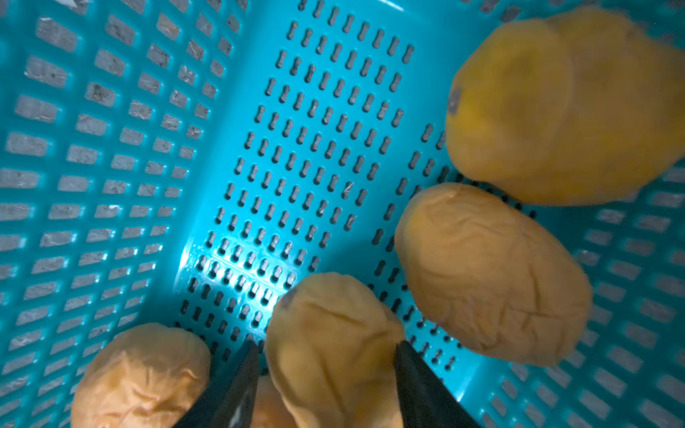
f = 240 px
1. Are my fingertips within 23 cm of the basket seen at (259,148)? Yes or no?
Yes.
